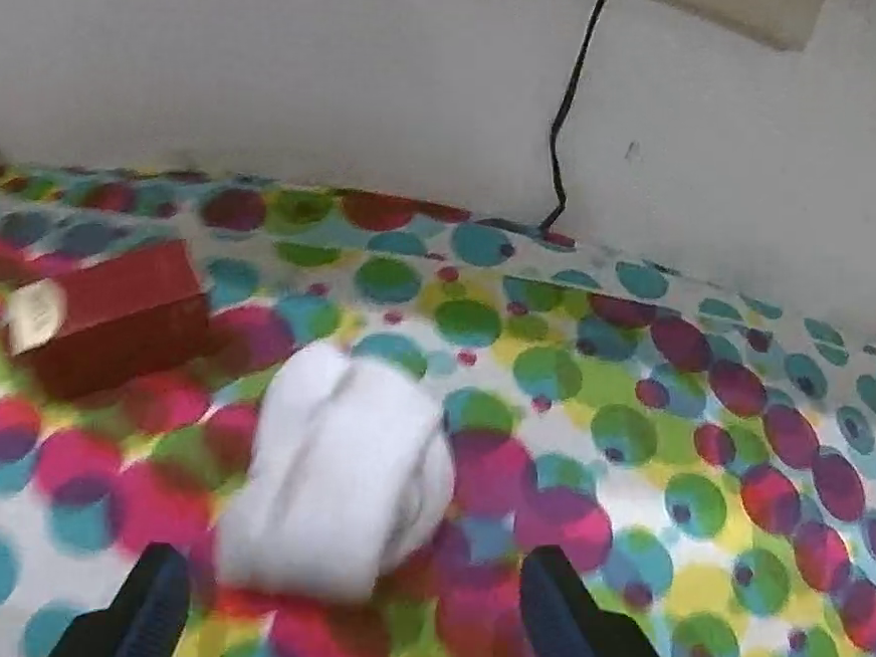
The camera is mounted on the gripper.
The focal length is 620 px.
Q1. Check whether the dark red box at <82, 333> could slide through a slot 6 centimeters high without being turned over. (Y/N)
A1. Y.

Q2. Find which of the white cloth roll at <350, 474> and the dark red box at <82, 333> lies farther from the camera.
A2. dark red box

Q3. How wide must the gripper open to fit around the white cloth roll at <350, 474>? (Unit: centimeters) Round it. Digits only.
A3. 5

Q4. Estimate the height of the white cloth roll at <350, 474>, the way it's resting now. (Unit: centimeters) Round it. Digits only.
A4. 5

